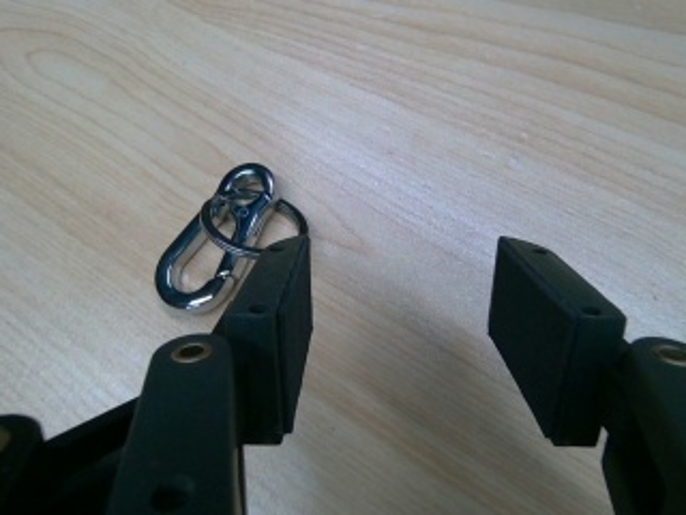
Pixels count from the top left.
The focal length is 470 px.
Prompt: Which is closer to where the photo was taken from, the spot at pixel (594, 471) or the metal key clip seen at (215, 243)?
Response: The spot at pixel (594, 471).

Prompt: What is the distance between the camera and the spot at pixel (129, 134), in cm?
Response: 16.1cm.

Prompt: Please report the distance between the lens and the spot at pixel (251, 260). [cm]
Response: 13.8cm.

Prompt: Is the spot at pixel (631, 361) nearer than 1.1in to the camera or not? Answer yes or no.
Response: No.

